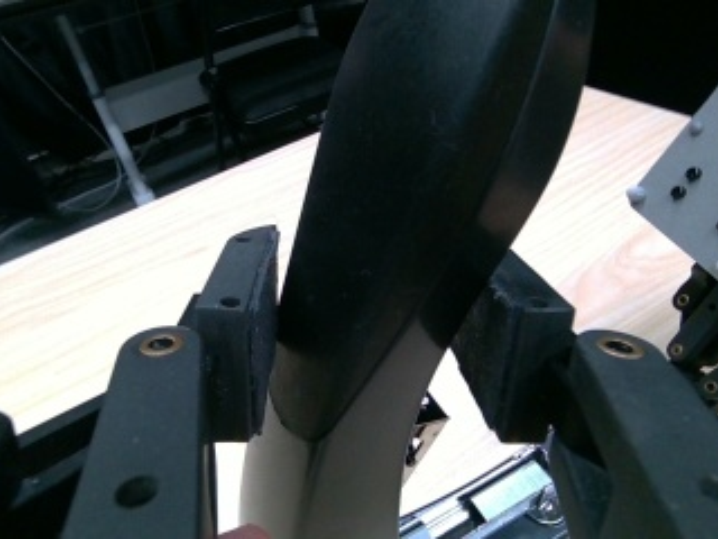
The spot at 153,86 has a depth from the camera of 1.52 meters.
The estimated depth of the spot at 548,403 from the camera is 0.08 meters.
Of the spot at 191,126 and the spot at 1,196, the one in front from the camera's view is the spot at 1,196.
The spot at 346,490 sits 0.10 meters from the camera.
